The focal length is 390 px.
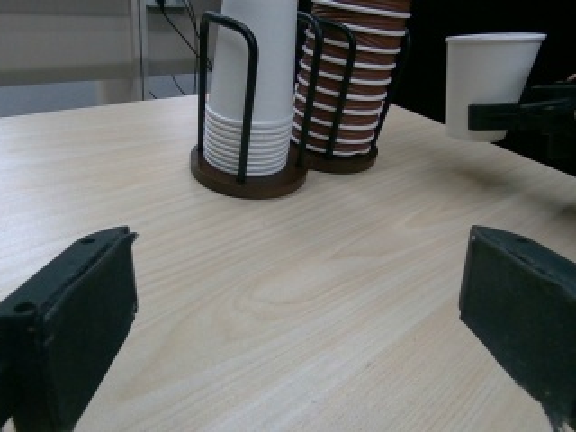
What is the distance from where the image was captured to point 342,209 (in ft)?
1.082

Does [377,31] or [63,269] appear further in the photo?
[377,31]

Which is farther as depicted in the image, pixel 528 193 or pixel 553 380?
pixel 528 193

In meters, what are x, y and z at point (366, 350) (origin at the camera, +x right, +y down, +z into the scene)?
(0.042, 0.072, 0.212)

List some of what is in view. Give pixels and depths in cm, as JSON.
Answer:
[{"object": "cup", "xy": [492, 81], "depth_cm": 35.8}]

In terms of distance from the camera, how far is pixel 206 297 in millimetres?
224

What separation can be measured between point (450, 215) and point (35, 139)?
384 millimetres

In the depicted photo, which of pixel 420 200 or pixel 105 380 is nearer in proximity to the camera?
pixel 105 380

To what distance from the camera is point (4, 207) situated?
0.855ft

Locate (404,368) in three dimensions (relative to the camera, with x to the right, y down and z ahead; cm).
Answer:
(6.0, 7.9, 20.6)

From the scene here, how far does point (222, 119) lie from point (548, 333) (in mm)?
270

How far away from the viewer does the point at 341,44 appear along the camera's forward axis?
32.8 centimetres

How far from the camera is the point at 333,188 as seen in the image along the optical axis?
1.171ft

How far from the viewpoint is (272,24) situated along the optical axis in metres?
0.270

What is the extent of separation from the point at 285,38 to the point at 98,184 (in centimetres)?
18.2

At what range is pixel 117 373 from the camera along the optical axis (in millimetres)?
176

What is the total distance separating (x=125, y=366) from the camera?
0.180 metres

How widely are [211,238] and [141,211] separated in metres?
0.059
